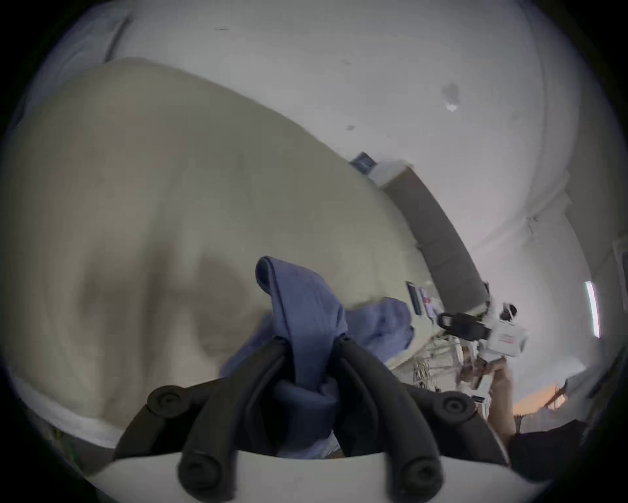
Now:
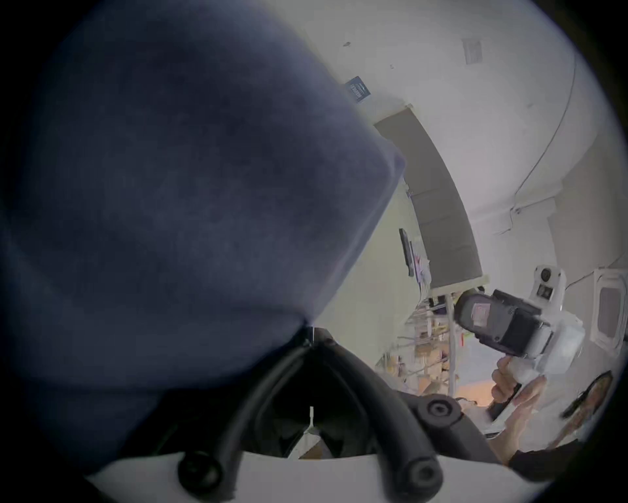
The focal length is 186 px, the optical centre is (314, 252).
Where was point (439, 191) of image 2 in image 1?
[442, 238]
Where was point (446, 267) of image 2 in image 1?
[457, 300]
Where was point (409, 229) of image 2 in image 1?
[418, 277]
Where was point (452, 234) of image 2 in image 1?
[458, 272]
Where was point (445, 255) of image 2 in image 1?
[455, 290]
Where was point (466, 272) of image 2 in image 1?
[475, 300]
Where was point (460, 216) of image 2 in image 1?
[462, 255]
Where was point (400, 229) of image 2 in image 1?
[407, 281]
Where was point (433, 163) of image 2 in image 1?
[434, 214]
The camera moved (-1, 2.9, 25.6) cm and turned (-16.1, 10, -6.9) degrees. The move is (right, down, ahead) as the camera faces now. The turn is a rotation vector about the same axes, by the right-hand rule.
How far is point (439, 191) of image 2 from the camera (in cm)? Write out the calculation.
In image 1: (442, 238)
Lens distortion: too large to triangulate
Depth ≈ 79.8 cm
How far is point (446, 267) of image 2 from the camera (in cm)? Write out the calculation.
In image 1: (457, 300)
Lens distortion: too large to triangulate
Depth ≈ 75.6 cm
